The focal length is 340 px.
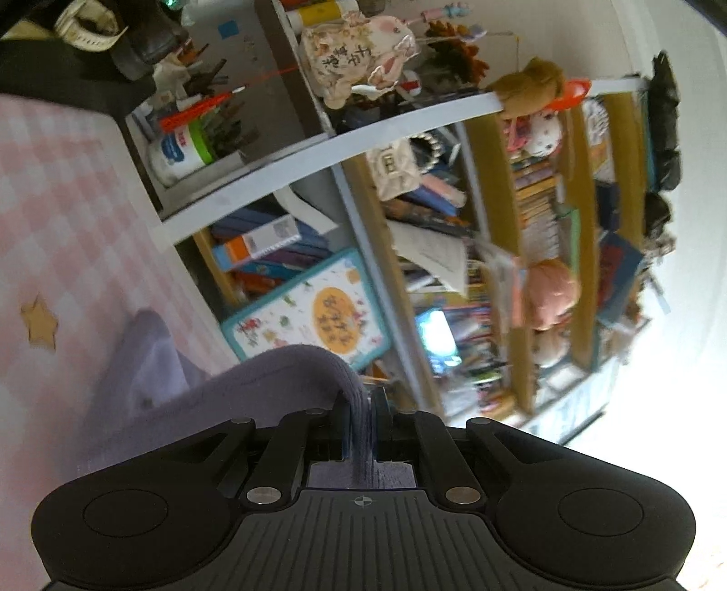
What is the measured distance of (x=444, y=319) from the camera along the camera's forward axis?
72.1cm

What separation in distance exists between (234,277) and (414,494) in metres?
0.58

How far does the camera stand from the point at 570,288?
713 mm

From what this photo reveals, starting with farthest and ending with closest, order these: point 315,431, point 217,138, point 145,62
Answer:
point 217,138, point 145,62, point 315,431

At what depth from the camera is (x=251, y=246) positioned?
537 mm

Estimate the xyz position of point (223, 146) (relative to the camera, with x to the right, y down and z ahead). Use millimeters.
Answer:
(-266, -316, 547)

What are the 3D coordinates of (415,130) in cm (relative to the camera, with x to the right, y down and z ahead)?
(8.3, -29.6, 49.0)

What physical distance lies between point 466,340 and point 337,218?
1.352 ft

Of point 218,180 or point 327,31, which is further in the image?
point 218,180

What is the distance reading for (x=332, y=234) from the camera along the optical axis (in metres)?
0.60

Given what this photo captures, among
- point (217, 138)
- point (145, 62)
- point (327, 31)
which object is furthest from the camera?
point (217, 138)

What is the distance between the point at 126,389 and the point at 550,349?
3.095ft

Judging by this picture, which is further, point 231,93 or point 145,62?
point 231,93

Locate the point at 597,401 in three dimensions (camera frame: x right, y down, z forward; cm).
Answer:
(145.9, 55.4, 170.5)

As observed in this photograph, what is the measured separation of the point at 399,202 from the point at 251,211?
0.26 meters

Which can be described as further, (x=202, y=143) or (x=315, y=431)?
(x=202, y=143)

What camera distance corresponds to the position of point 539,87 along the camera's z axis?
44.9 cm

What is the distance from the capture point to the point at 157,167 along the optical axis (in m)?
0.45

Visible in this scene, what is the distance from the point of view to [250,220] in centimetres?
53.8

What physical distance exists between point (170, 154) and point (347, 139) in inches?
11.61

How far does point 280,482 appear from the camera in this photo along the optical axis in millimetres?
65

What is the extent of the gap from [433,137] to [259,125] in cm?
37.1

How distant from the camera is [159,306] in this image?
30.8cm
